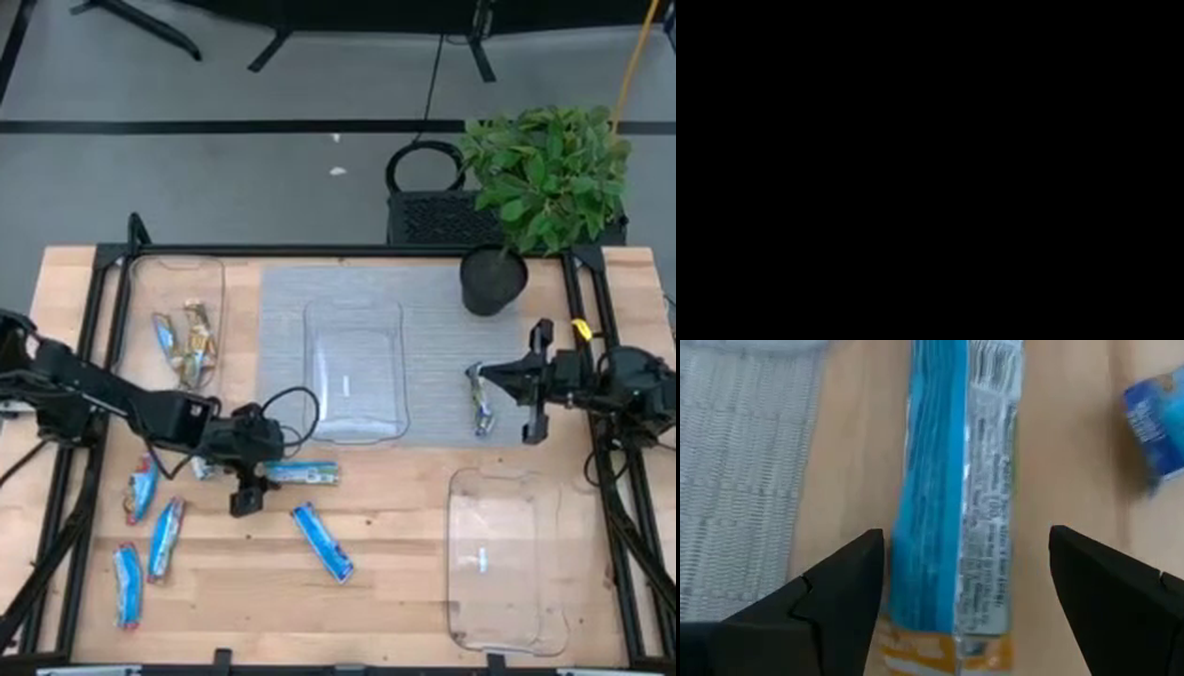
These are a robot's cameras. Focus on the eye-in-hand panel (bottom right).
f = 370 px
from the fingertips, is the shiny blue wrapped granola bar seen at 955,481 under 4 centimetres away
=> Yep.
